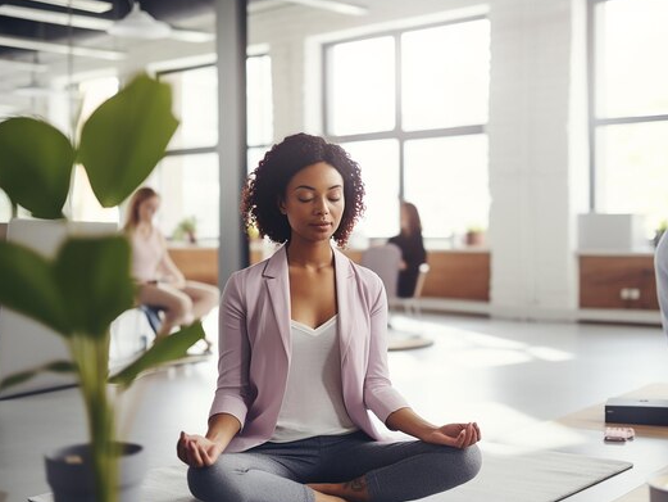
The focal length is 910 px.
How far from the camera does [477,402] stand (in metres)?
4.35

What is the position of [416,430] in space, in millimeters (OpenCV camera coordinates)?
(212, 463, 2337)

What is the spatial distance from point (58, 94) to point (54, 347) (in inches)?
69.5

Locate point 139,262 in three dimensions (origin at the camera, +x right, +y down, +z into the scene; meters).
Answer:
(-1.26, 0.07, 5.88)

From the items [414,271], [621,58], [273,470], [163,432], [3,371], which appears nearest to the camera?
[273,470]

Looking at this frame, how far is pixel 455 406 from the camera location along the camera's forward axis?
425cm

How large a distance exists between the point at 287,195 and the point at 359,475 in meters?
0.79

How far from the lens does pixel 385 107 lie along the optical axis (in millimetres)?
10237

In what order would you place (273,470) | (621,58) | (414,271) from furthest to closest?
(621,58) → (414,271) → (273,470)

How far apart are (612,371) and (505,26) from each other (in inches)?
173

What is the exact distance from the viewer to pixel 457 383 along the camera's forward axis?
493cm

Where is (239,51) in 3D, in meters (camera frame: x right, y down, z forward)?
(-0.61, -1.27, 5.80)

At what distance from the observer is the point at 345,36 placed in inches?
404

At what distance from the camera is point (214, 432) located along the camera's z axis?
88.8 inches

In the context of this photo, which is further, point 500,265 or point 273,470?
point 500,265

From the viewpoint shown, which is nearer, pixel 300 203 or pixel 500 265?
pixel 300 203

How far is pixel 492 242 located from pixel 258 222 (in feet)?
21.6

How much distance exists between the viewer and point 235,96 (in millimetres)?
5809

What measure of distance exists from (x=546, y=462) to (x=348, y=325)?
1126mm

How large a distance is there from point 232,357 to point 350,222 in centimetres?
50

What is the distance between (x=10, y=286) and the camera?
1003mm

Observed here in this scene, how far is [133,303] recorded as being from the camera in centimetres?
107

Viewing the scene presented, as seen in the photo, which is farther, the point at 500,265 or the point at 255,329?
the point at 500,265
